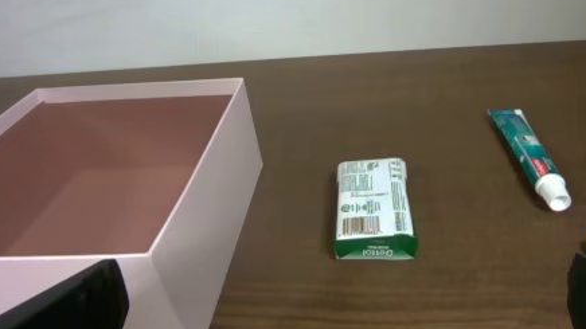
(1) After rotating the image 360 degrees, does the green soap packet @ (x=375, y=237) appear to the left of the teal toothpaste tube?
[A] no
[B] yes
Solution: [B]
(2) Would pushing the teal toothpaste tube to the left, as seen from the camera, move it toward the green soap packet @ (x=375, y=237)?
[A] yes
[B] no
Solution: [A]
(3) If the image is read out row by row starting from the top, is the green soap packet @ (x=375, y=237) reached before the teal toothpaste tube?
[A] no
[B] yes
Solution: [A]
